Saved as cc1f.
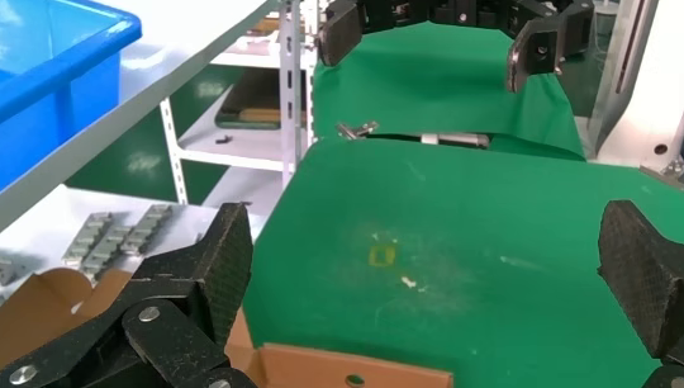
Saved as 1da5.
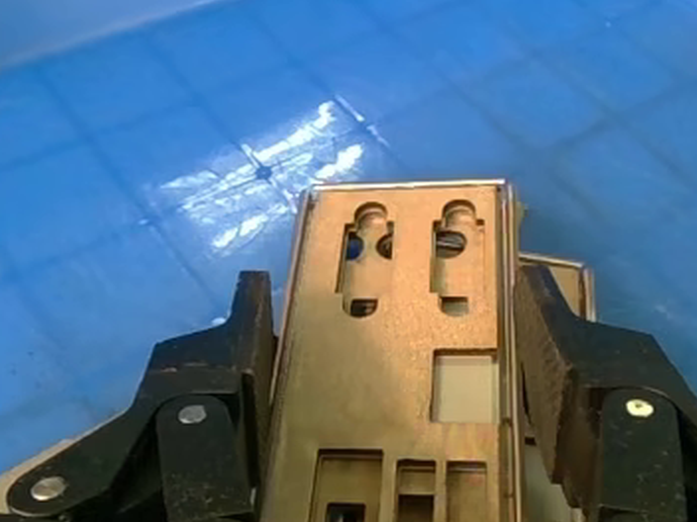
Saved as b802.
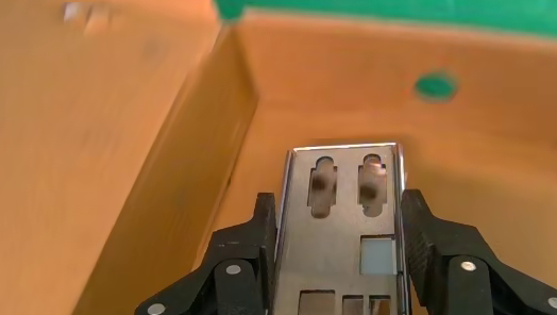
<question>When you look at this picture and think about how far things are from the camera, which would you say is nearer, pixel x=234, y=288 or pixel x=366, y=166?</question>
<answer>pixel x=234, y=288</answer>
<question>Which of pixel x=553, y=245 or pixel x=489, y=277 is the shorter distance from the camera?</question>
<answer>pixel x=489, y=277</answer>
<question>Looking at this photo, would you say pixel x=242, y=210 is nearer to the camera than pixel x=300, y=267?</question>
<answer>No</answer>
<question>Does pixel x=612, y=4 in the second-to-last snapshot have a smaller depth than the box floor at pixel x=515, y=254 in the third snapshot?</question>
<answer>No</answer>
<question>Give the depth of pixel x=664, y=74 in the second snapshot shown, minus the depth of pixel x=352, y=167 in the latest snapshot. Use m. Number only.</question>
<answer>0.078</answer>
